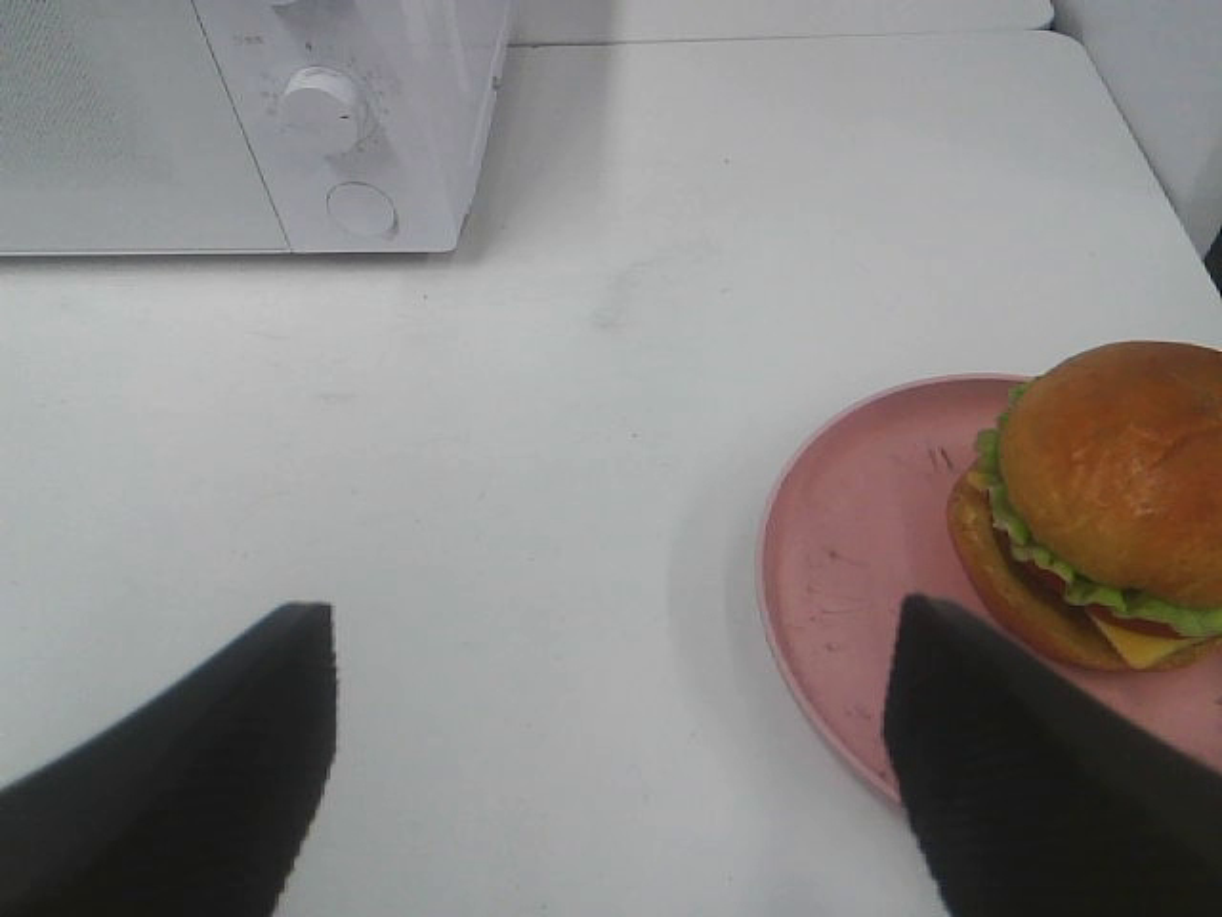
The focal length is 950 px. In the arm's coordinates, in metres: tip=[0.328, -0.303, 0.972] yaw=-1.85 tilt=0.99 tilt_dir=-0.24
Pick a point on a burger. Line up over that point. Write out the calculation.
Burger: pixel (1110, 501)
Going straight down, the gripper lands: below the picture
Error right in the picture ≈ 0.162 m
Error up in the picture ≈ 0.118 m
Picture right, in the arm's axes = (cos(yaw), sin(yaw)) = (cos(-1.85), sin(-1.85)) = (-0.276, -0.961)
Picture up, in the arm's axes = (-sin(yaw), cos(yaw)) = (0.961, -0.276)
Move = error right × picture right + error up × picture up = 0.162 × (-0.276, -0.961) + 0.118 × (0.961, -0.276) = (0.069, -0.188) m
New position = tip + move = (0.328, -0.303) + (0.069, -0.188) = (0.397, -0.491) m
Length of the move = √(0.069² + (-0.188)²) = 0.200 m
Lined up already (within 0.02 m)? 0.200 ≥ 0.02, so no
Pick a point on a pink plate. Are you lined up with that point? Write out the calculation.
Pink plate: pixel (860, 553)
Going straight down, the gripper lands: below the picture
Error right in the picture ≈ 0.098 m
Error up in the picture ≈ 0.142 m
Picture right, in the arm's axes = (cos(yaw), sin(yaw)) = (cos(-1.85), sin(-1.85)) = (-0.276, -0.961)
Picture up, in the arm's axes = (-sin(yaw), cos(yaw)) = (0.961, -0.276)
Move = error right × picture right + error up × picture up = 0.098 × (-0.276, -0.961) + 0.142 × (0.961, -0.276) = (0.109, -0.133) m
New position = tip + move = (0.328, -0.303) + (0.109, -0.133) = (0.437, -0.436) m
Length of the move = √(0.109² + (-0.133)²) = 0.172 m
Lined up (within 0.02 m)? 0.172 ≥ 0.02, so no
